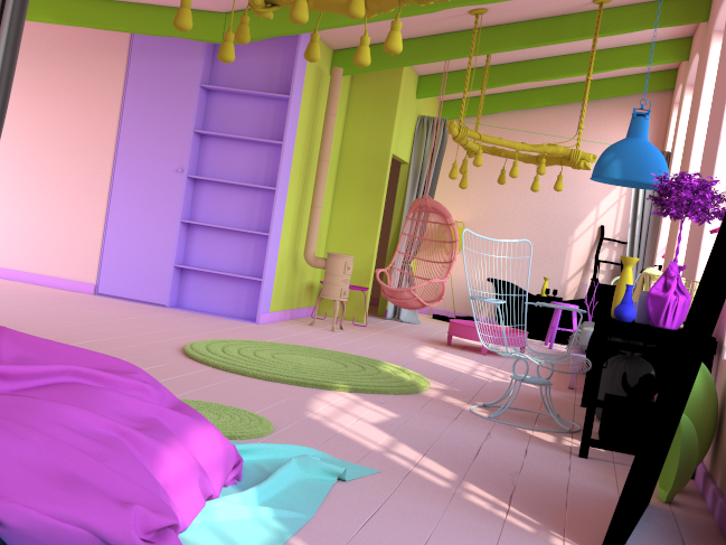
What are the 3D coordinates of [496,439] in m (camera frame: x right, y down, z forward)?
(0.79, 1.00, 5.90)

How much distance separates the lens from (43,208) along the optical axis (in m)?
10.7

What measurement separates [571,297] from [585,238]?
2.93 ft

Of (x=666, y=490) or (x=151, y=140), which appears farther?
(x=151, y=140)

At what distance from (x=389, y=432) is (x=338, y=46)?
255 inches

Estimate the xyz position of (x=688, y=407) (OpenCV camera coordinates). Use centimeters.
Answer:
(166, 69, 504)

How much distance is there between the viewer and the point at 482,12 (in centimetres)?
1018

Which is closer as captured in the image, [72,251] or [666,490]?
[666,490]

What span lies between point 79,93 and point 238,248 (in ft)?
7.78

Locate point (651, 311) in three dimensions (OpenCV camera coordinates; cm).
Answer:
(171, 23, 586)

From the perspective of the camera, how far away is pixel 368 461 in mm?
4808

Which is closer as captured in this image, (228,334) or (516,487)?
(516,487)

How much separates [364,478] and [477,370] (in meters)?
4.77

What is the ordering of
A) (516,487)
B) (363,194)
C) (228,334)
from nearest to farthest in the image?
(516,487) < (228,334) < (363,194)

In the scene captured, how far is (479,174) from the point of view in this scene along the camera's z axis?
49.6 ft

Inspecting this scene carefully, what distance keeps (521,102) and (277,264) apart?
5.91 m

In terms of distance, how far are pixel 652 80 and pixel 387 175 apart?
4.77 metres

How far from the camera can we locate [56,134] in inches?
419

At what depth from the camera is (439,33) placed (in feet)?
35.8

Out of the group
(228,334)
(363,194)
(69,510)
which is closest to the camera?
(69,510)

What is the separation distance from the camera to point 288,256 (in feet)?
35.4

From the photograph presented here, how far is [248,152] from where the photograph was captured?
410 inches

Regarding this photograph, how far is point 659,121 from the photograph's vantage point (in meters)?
14.5
